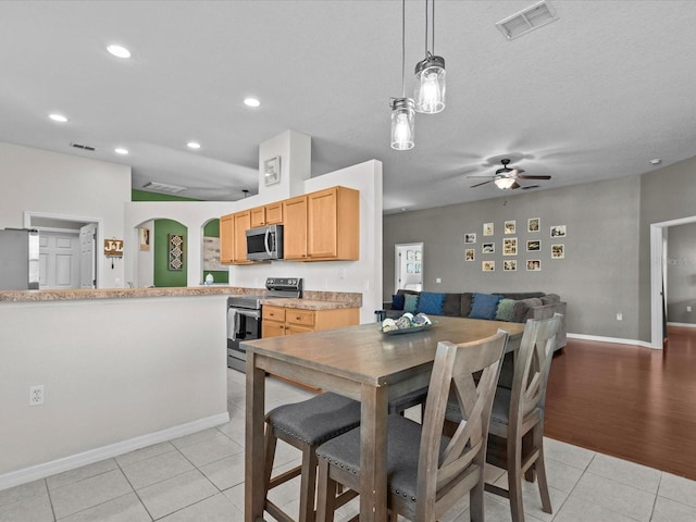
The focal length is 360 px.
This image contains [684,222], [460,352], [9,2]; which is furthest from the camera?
[684,222]

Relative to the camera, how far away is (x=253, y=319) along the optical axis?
446cm

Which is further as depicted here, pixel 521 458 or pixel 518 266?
pixel 518 266

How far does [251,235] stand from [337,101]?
239 centimetres

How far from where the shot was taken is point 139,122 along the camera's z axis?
424 cm

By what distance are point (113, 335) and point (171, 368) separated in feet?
1.50

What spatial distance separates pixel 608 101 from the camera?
358cm

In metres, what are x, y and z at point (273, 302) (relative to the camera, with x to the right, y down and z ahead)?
(-0.88, 0.49, 4.27)

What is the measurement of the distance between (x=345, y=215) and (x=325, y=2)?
2.12m

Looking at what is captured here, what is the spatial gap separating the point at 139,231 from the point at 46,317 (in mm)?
5606

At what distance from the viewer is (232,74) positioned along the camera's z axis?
3.17 metres

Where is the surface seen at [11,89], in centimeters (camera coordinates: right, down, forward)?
(-324, -165, 349)

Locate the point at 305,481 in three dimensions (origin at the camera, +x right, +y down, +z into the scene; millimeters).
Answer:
(-172, 881, 1449)

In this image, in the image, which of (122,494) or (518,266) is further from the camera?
(518,266)

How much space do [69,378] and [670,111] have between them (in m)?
5.81

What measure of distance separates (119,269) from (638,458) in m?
6.79

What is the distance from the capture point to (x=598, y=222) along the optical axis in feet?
22.0

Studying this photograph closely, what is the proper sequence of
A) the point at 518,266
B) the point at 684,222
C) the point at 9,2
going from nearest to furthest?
the point at 9,2, the point at 684,222, the point at 518,266

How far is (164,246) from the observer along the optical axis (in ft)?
25.1

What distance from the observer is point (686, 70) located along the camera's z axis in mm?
3035

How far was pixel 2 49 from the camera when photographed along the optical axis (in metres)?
2.84

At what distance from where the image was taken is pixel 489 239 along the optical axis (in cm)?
822

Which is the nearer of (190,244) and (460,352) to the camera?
(460,352)
